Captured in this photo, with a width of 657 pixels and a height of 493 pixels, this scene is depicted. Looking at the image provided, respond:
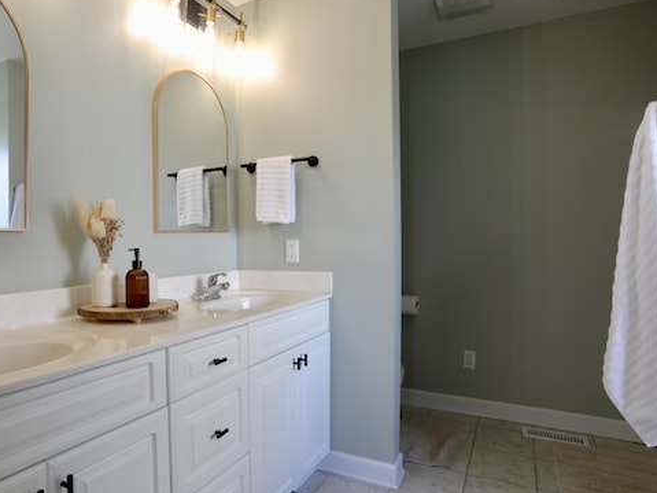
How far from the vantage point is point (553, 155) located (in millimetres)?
2701

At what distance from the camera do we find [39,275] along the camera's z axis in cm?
130

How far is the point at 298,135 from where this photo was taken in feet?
7.13

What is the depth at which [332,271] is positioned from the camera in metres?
2.12

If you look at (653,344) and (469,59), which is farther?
(469,59)

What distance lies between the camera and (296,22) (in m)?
2.18

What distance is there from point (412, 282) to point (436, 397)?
2.65 feet

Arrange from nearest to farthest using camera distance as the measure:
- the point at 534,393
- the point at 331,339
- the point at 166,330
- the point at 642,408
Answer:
the point at 166,330 → the point at 642,408 → the point at 331,339 → the point at 534,393

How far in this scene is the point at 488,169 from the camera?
284 cm

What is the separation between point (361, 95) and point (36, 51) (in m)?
1.35

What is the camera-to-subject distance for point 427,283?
298 cm

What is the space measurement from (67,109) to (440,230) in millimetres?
2323

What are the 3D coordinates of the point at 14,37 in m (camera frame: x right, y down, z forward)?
(-0.99, -0.66, 1.23)

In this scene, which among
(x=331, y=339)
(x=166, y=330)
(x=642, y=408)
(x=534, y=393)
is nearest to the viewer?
(x=166, y=330)

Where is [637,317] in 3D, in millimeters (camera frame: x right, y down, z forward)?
(1015, 238, 1483)

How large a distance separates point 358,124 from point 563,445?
212cm

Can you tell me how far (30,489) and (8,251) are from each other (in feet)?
2.52

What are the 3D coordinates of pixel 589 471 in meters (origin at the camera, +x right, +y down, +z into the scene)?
(1.29, 1.13, 2.20)

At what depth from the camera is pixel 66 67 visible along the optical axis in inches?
54.9

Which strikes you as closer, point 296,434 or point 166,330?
point 166,330

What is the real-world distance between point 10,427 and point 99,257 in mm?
819

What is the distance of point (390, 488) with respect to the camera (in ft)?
6.51

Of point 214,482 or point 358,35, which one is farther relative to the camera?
point 358,35
